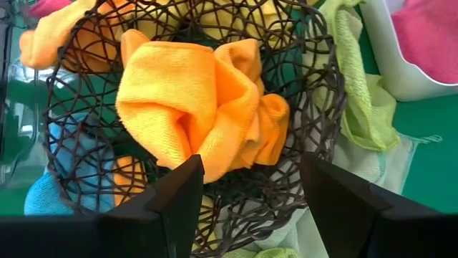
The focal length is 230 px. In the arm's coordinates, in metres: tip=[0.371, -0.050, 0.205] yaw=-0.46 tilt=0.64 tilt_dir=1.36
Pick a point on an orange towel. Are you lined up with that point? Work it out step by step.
Orange towel: pixel (194, 101)
Going straight down, the gripper lands at: (263, 181)
Gap right in the picture ≈ -0.053 m
Gap up in the picture ≈ 0.063 m
Picture right, in the arm's axes = (cos(yaw), sin(yaw)) = (cos(-0.46), sin(-0.46)) = (0.896, -0.444)
Picture up, in the arm's axes = (-sin(yaw), cos(yaw)) = (0.444, 0.896)
Move = gap right × picture right + gap up × picture up = -0.053 × (0.896, -0.444) + 0.063 × (0.444, 0.896) = (-0.020, 0.080) m
Goal = tip + move = (0.371, -0.050) + (-0.020, 0.080) = (0.351, 0.030) m
Distance to move = √((-0.020)² + 0.080²) = 0.082 m
Lined up (within 0.02 m)? 0.082 ≥ 0.02, so no
